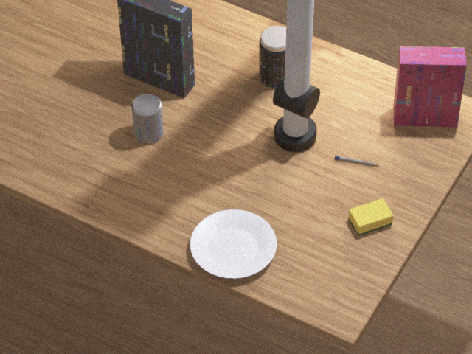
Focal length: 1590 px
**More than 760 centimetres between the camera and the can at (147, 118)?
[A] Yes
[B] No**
B

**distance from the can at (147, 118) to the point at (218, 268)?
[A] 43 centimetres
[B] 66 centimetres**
A

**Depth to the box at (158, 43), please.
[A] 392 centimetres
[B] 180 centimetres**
A

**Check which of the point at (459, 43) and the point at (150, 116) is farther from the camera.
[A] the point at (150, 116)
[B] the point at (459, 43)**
B

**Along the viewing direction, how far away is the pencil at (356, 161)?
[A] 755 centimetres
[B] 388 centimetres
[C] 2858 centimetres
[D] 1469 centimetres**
B

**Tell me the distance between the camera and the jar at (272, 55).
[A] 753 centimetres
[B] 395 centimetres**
B

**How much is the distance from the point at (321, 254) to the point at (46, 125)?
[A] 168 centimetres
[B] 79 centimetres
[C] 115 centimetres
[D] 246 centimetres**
B

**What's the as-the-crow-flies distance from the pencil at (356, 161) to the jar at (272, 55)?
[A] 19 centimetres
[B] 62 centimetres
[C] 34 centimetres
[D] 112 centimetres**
C

